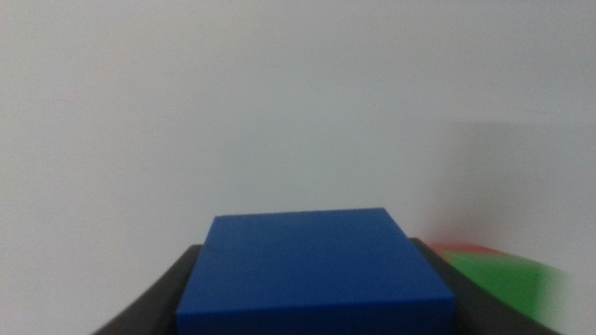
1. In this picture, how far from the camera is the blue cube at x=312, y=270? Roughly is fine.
approximately 106 mm
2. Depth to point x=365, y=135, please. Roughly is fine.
approximately 333 mm
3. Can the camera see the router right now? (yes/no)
no
